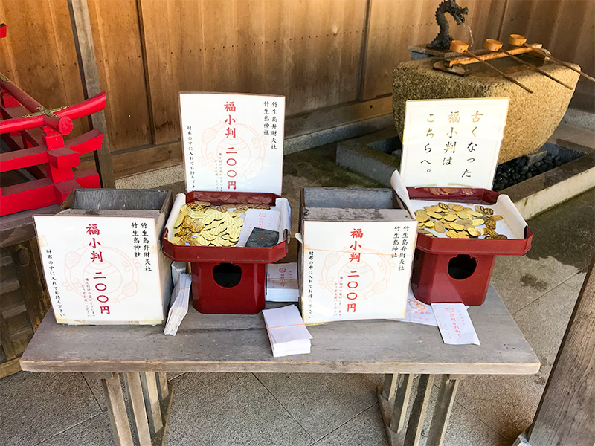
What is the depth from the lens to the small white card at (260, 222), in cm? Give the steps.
Edges: (240, 230), (279, 230)
Actual span across the line of sight: about 12.7 cm
Span in pixels = 279 - 240 = 39 px
Focal length: about 480 px
Distance = focal length * actual span / span in pixels = 480 * 12.7 / 39 = 156.3 cm
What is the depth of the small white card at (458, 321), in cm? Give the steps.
Edges: (431, 303), (479, 345)
Actual span across the line of sight: about 19.9 cm
Span in pixels = sqrt((479 - 431)^2 + (345 - 303)^2) = 64 px
Distance = focal length * actual span / span in pixels = 480 * 19.9 / 64 = 149.2 cm
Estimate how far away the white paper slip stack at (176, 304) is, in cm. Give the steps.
Edges: (187, 273), (172, 335)
Actual span across the line of sight: about 19.6 cm
Span in pixels = sqrt((187 - 172)^2 + (335 - 273)^2) = 64 px
Distance = focal length * actual span / span in pixels = 480 * 19.6 / 64 = 147.0 cm
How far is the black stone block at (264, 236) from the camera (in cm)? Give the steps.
Edges: (248, 237), (278, 240)
Actual span across the line of sight: about 9.2 cm
Span in pixels = sqrt((278 - 248)^2 + (240 - 237)^2) = 30 px
Distance = focal length * actual span / span in pixels = 480 * 9.2 / 30 = 147.2 cm
